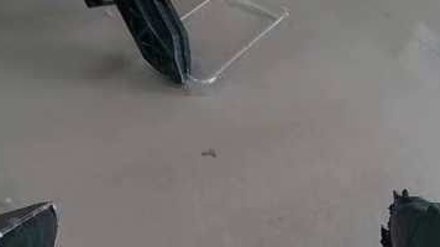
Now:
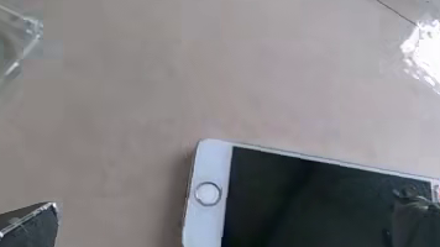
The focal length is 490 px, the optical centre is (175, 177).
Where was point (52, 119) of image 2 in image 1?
[317, 217]
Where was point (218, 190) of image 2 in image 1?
out of view
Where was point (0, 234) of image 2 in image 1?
on the gripper
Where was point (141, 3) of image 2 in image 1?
[401, 138]
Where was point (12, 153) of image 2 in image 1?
[281, 237]
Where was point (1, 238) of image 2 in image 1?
on the gripper
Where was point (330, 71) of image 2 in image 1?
out of view
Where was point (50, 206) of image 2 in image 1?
on the gripper
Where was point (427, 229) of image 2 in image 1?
on the gripper
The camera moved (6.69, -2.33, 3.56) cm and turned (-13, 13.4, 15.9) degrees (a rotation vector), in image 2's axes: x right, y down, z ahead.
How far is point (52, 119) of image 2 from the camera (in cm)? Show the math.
Match in image 1: (317, 217)
Lens distortion: small
Without the rotation = (317, 217) rotated by (13, -13.4, -15.9) degrees = (191, 83)
Disparity in x = 191 - 52 = 139 px
Pixels from centre = 191 - 175 = 16 px
Depth = (focal length * move right - pixels from centre * move ahead) / disparity = (490 * 6.69 - 16 * 3.56) / 139 = (3278.1 - 56.96) / 139 = 3221.14 / 139 = 23.2 cm
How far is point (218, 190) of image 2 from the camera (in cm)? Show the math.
Match in image 1: out of view, so can't triangulate
Estimated depth: about 21.0 cm
